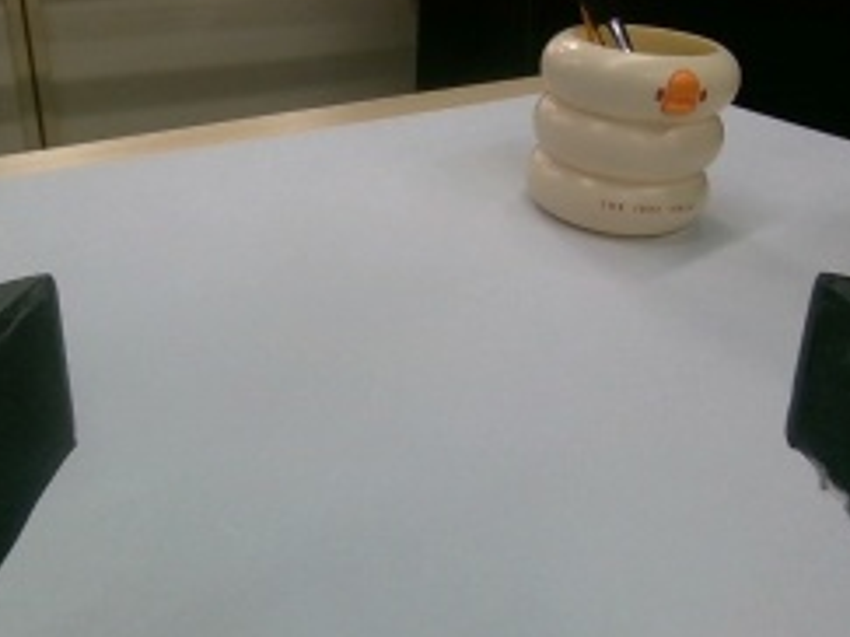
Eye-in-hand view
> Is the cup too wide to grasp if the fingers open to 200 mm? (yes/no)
no
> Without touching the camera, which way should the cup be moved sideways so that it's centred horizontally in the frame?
left
